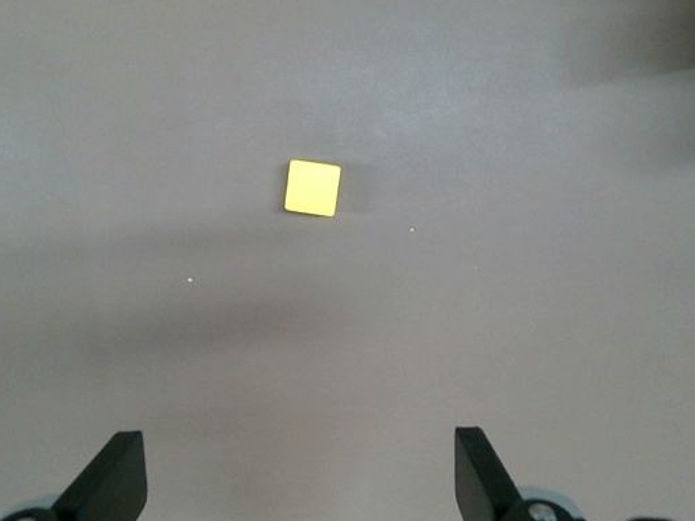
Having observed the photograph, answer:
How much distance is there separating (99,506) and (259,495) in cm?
55.2

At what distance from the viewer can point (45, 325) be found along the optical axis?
1.882ft

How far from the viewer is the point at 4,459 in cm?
60.5

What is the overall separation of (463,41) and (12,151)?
479mm

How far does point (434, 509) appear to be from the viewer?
0.634 metres

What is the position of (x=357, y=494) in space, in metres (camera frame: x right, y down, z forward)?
(0.011, 0.276, 0.627)

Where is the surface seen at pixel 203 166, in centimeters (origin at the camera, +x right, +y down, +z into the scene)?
(-15.1, -9.8, 54.5)

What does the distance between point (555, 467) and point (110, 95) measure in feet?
2.117

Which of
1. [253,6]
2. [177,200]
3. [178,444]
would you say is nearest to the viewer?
[253,6]

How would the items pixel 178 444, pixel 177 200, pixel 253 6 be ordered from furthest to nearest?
pixel 178 444, pixel 177 200, pixel 253 6

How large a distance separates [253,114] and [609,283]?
1.396 ft

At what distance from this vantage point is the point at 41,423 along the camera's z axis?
1.958 feet

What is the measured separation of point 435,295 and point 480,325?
6.2 centimetres

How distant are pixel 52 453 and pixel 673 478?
2.397ft

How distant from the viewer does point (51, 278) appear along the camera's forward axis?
56.3 centimetres

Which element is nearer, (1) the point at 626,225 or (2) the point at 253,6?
(2) the point at 253,6

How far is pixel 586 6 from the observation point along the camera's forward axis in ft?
1.716

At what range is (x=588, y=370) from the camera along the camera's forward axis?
1.978 feet

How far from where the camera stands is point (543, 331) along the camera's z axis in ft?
1.942

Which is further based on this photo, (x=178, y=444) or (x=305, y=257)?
(x=178, y=444)

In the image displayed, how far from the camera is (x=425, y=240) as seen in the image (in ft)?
1.862

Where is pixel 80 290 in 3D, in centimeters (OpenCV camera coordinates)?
(-29.1, 3.3, 56.7)
